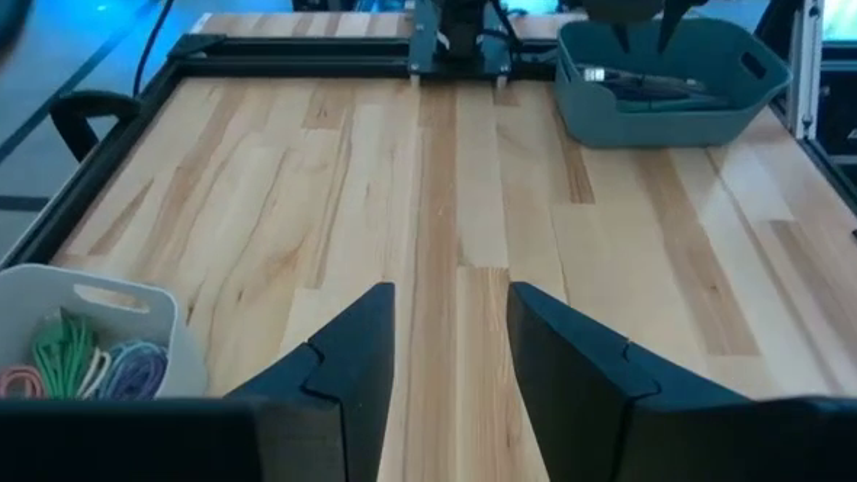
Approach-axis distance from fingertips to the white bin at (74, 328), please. 7.4 inches
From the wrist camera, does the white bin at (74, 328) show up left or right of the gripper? left
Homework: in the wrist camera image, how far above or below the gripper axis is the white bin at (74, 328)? down by 5.0 inches
